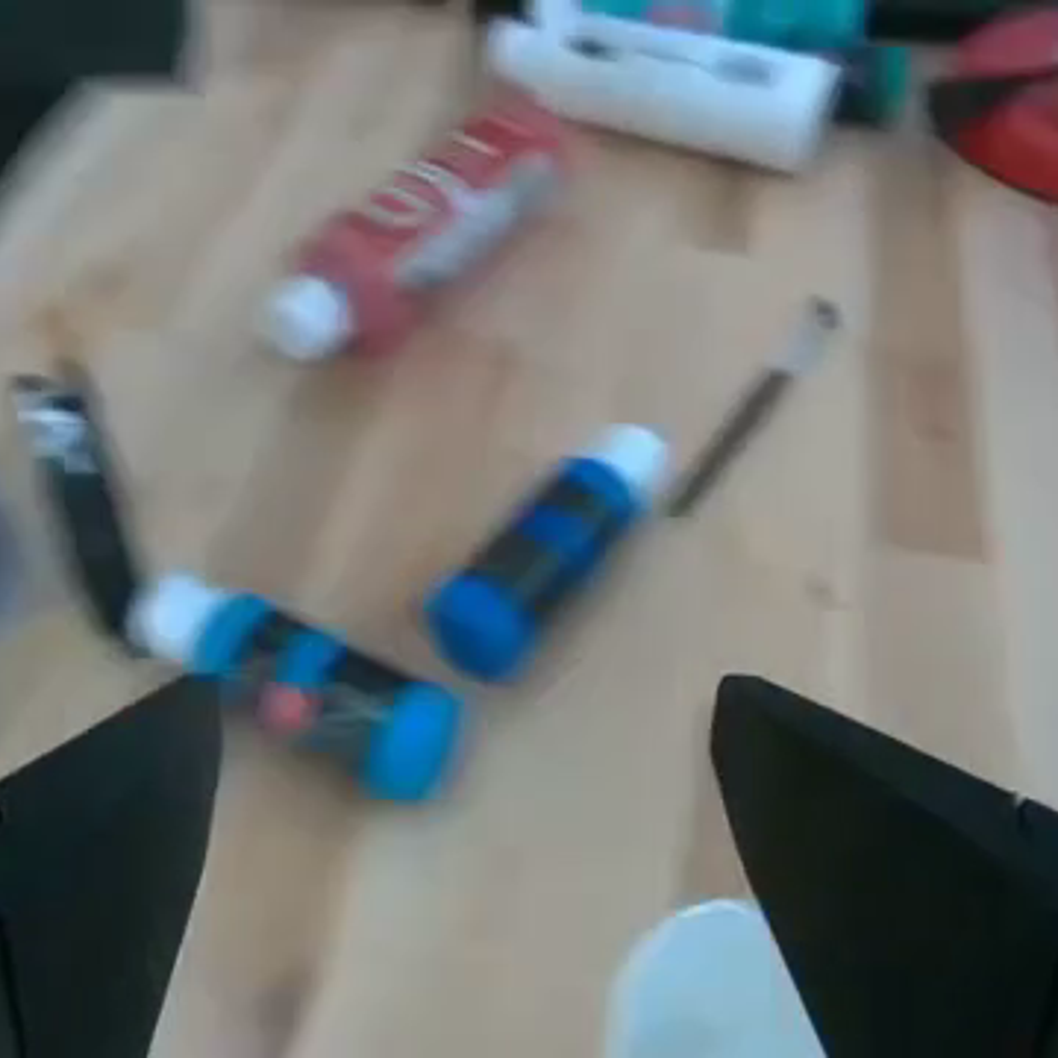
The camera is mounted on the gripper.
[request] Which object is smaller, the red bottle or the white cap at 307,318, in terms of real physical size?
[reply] the white cap
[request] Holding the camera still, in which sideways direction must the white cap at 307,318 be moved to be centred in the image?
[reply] right
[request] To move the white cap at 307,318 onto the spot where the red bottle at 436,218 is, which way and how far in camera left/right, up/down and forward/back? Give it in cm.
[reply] right by 5 centimetres, up by 4 centimetres, forward by 2 centimetres
